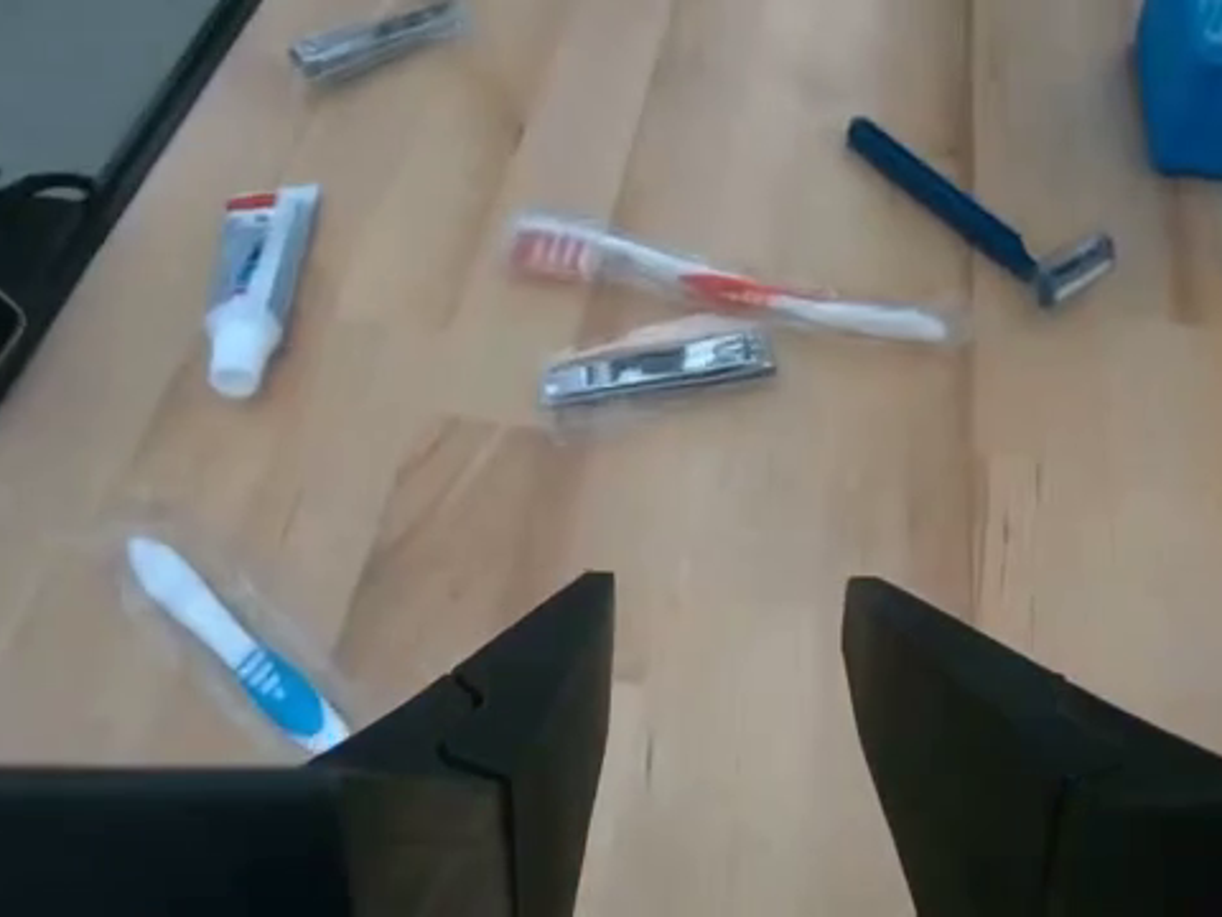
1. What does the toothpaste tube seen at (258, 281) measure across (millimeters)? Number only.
26
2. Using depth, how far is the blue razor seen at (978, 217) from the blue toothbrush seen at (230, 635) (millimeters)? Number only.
287
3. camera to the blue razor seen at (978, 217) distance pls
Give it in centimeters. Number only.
30.5
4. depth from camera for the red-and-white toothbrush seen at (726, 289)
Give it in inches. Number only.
11.7
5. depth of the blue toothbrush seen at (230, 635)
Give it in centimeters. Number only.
23.6
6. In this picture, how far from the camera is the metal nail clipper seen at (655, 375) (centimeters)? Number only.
27.5
